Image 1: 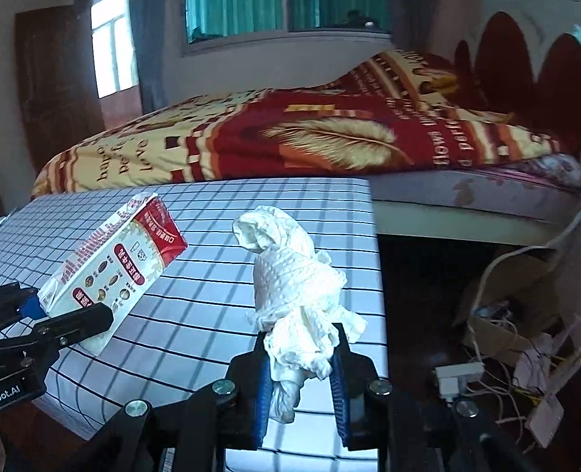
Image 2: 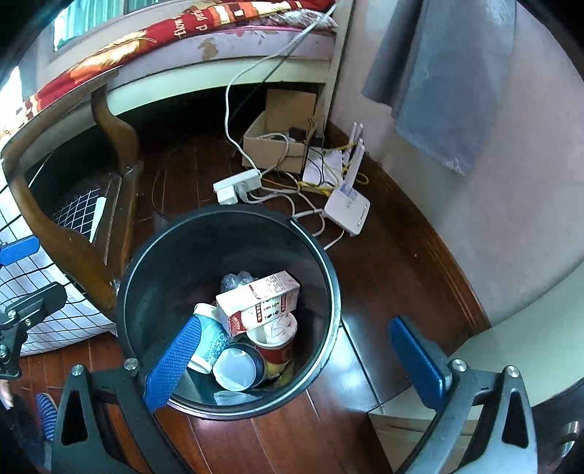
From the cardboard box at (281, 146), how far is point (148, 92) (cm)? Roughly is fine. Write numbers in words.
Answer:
Forty-nine centimetres.
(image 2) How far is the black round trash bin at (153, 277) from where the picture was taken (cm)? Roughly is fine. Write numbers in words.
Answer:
Twenty-five centimetres.
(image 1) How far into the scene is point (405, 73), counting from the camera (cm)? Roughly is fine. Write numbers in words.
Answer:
One hundred eighteen centimetres.
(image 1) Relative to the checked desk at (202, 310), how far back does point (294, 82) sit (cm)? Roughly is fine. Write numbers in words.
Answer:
One hundred fifty-three centimetres.
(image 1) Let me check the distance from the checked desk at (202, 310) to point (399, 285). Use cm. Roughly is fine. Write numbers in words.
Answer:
Seventy-eight centimetres.
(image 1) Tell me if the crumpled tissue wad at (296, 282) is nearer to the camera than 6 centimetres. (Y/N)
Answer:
N.
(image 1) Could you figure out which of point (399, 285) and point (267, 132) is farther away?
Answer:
Point (399, 285).
